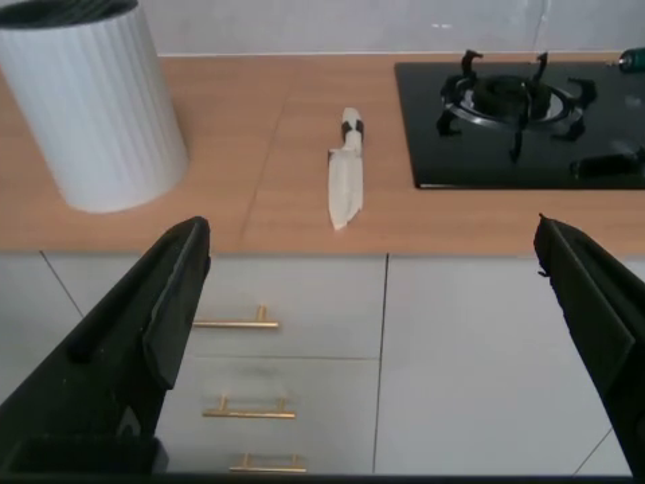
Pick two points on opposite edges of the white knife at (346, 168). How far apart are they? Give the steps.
Actual span ~ 3.8 cm
Edges: (329, 168), (361, 169)
Apparent span = sqrt((361 - 329)**2 + (169 - 168)**2) = 32 px
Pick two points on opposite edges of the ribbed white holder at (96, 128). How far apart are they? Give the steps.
Actual span ~ 18.4 cm
Edges: (65, 27), (122, 209)
Apparent span = sqrt((122 - 65)**2 + (209 - 27)**2) = 191 px
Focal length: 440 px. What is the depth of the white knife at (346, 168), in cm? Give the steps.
Depth = focal length * actual span / apparent span = 440 * 3.8 / 32 = 52.2 cm
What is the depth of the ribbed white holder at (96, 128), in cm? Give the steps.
Depth = focal length * actual span / apparent span = 440 * 18.4 / 191 = 42.4 cm
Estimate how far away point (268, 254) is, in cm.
44.9
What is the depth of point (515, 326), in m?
0.540
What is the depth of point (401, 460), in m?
0.834
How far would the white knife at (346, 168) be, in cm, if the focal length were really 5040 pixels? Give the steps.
Depth = focal length * actual span / apparent span = 5040 * 3.8 / 32 = 598.5 cm
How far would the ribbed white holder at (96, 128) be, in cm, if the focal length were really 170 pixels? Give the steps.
Depth = focal length * actual span / apparent span = 170 * 18.4 / 191 = 16.4 cm
